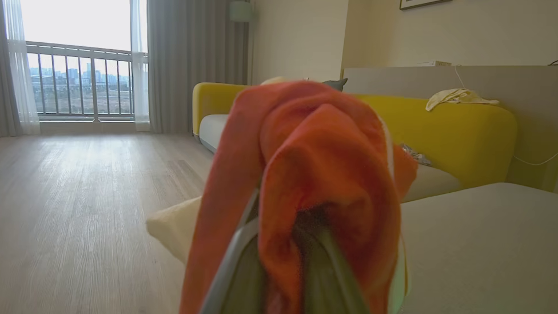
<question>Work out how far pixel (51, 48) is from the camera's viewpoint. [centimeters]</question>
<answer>278 centimeters</answer>
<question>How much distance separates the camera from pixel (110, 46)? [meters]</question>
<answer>3.04 meters</answer>
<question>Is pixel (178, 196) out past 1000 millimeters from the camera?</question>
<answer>yes</answer>
